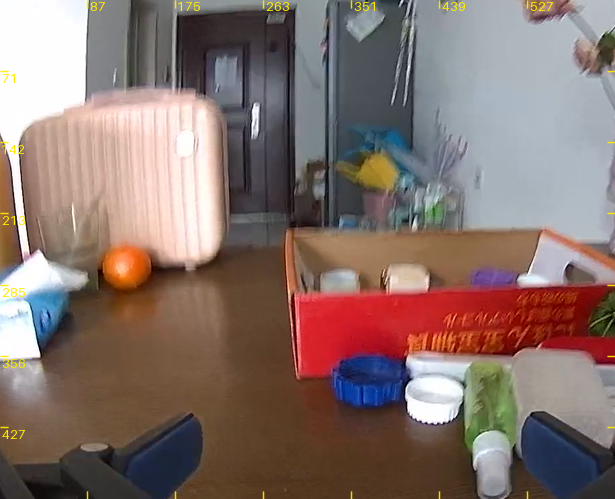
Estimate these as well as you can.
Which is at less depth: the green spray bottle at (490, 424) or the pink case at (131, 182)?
green spray bottle

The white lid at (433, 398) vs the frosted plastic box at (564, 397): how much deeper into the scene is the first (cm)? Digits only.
5.7

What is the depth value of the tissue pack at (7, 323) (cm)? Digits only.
41.5

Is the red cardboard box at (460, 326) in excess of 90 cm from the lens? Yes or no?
No

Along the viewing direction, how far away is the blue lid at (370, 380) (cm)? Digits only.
34.9

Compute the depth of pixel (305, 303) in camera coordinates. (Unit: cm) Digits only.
36.6

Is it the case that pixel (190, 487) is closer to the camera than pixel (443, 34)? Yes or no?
Yes

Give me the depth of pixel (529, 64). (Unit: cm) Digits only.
153.4

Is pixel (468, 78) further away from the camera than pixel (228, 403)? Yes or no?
Yes

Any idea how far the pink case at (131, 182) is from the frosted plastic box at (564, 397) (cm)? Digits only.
58.0

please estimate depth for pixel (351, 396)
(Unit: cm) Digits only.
33.9

